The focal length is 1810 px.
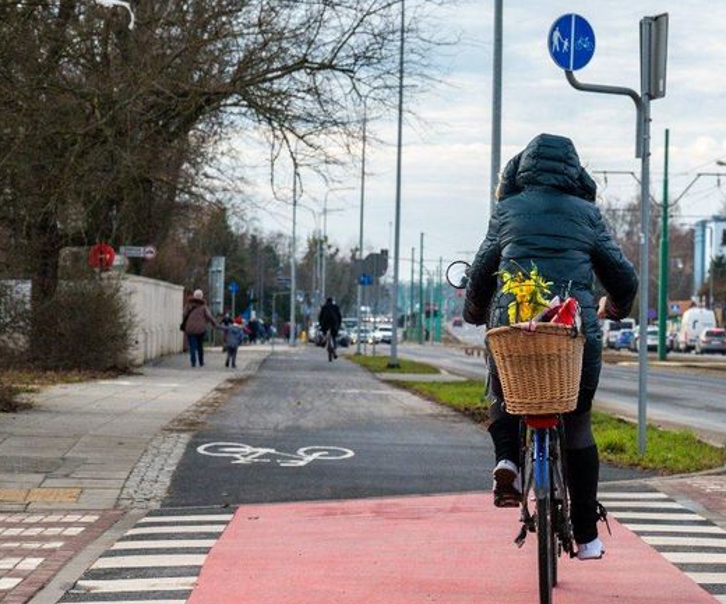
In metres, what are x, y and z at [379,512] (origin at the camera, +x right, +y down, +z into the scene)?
(0.11, 1.42, 12.20)

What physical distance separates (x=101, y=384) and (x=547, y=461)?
21481 millimetres

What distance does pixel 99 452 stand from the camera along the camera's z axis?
15.9 metres

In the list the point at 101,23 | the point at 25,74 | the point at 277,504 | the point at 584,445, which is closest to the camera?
the point at 584,445

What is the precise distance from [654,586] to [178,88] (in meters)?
16.7

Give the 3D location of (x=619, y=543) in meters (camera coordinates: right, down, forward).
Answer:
(1.52, 1.43, 10.63)

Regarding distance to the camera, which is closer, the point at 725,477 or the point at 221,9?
the point at 725,477

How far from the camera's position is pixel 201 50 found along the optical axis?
25359 mm

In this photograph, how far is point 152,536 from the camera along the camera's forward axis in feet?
35.8

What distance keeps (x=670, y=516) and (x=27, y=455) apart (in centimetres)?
579

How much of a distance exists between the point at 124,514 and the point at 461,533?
246 centimetres

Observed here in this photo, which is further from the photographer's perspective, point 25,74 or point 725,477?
point 25,74

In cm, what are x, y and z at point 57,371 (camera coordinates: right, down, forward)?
(-515, 118, 3083)

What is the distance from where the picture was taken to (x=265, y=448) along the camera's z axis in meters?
17.0

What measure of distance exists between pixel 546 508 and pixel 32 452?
869cm

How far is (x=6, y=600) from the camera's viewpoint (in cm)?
844

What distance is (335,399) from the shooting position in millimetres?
26376

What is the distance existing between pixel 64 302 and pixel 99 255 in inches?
62.8

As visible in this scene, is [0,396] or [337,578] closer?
[337,578]

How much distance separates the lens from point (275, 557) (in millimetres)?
9931

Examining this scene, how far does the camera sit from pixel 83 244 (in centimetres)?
3303

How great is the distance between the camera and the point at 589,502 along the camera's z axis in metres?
8.09

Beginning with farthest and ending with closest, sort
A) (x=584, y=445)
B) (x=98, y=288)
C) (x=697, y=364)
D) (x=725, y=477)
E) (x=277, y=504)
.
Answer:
1. (x=697, y=364)
2. (x=98, y=288)
3. (x=725, y=477)
4. (x=277, y=504)
5. (x=584, y=445)
